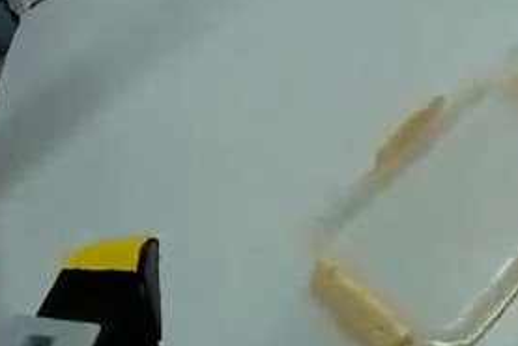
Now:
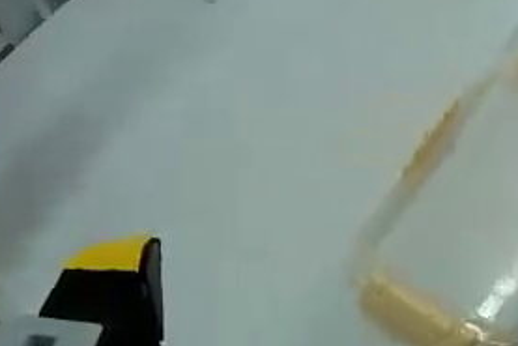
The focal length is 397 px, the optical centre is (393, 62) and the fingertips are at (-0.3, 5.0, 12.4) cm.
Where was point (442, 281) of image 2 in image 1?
[393, 278]
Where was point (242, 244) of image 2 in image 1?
[213, 213]
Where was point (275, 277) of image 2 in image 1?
[236, 250]
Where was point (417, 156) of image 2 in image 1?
[394, 142]
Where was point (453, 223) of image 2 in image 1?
[416, 219]
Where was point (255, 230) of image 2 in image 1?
[227, 202]
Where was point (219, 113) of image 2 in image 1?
[223, 84]
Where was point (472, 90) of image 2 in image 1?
[464, 95]
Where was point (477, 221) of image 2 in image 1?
[441, 220]
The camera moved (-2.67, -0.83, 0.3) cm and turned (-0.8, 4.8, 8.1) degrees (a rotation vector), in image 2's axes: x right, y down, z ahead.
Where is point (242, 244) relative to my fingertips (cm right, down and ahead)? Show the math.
Match in image 1: (213, 213)
Lens distortion: large, but it has little effect on this depth
Corrected for the turn = (213, 213) rotated by (0.8, -4.8, -8.1) degrees = (197, 240)
Parallax in x = 197 - 242 = -45 px
Pixels from centre = 197 - 393 = -196 px
Depth = (focal length * move right - pixels from centre * move ahead) / parallax = (397 * (-2.67) - (-196) * 0.3) / (-45) = (-1059.99 - (-58.8)) / (-45) = -1001.19 / (-45) = 22.2 cm
Right of the camera: about -9.7 cm
Down from the camera: about 11.6 cm
Offset = (right, down, depth) - fingertips = (-9.7, 11.6, 22.2) - (-0.3, 5.0, 12.4) = (-9.4, 6.6, 9.8) cm
Is that point where the fingertips would close? no
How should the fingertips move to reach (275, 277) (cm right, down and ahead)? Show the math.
Match in image 1: (236, 250)
Lens distortion: large, but it has little effect on this depth
Corrected for the turn = (236, 250) rotated by (0.8, -4.8, -8.1) degrees = (226, 273)
Parallax in x = 226 - 275 = -49 px
Pixels from centre = 226 - 393 = -167 px
Depth = (focal length * move right - pixels from centre * move ahead) / parallax = (397 * (-2.67) - (-167) * 0.3) / (-49) = (-1059.99 - (-50.1)) / (-49) = -1009.89 / (-49) = 20.6 cm
Right of the camera: about -7.1 cm
Down from the camera: about 13.0 cm
Offset = (right, down, depth) - fingertips = (-7.1, 13.0, 20.6) - (-0.3, 5.0, 12.4) = (-6.8, 8.0, 8.2) cm
Is that point where the fingertips would close? no
